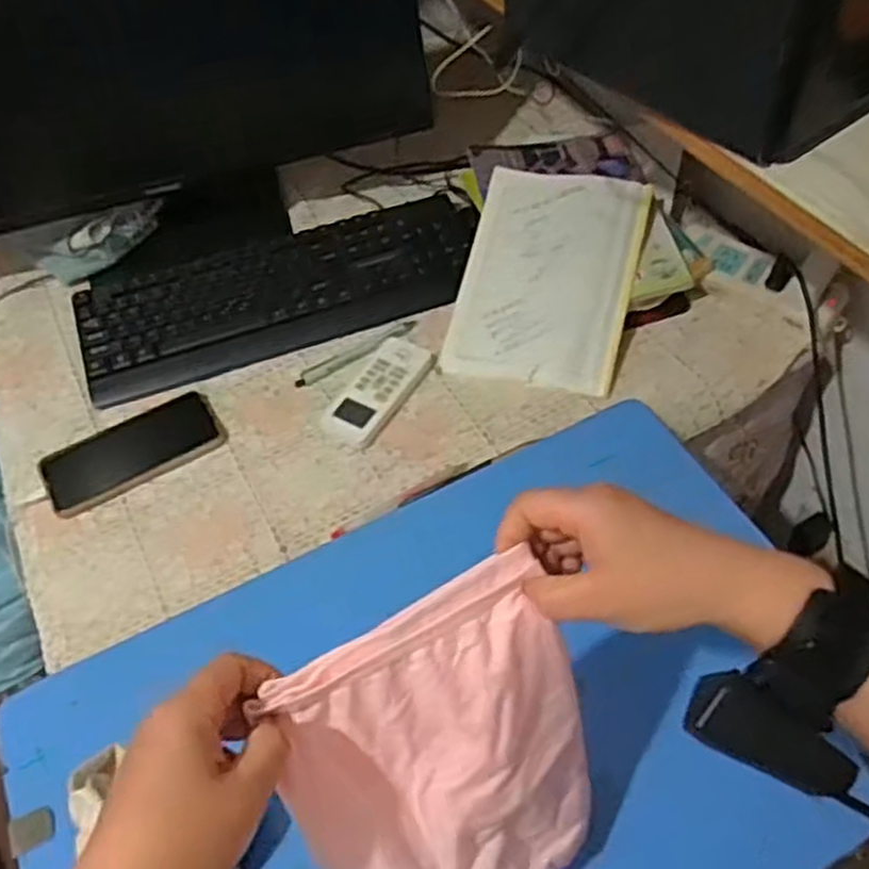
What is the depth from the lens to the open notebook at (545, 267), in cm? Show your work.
Opposite edges: (575, 175), (528, 386)
Real span across the view ≈ 22.9 cm
Span in pixels = √((575 - 528)² + (386 - 175)²) = 216 px
Focal length ≈ 830 px
Depth = focal length · real span / span in pixels = 830 · 22.9 / 216 = 88.0 cm
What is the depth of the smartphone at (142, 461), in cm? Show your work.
Opposite edges: (46, 492), (215, 416)
Real span across the view ≈ 17.9 cm
Span in pixels = √((215 - 46)² + (492 - 416)²) = 185 px
Depth = focal length · real span / span in pixels = 830 · 17.9 / 185 = 80.3 cm
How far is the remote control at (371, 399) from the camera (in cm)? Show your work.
Opposite edges: (415, 343), (338, 442)
Real span across the view ≈ 12.6 cm
Span in pixels = √((415 - 338)² + (442 - 343)²) = 125 px
Depth = focal length · real span / span in pixels = 830 · 12.6 / 125 = 83.7 cm
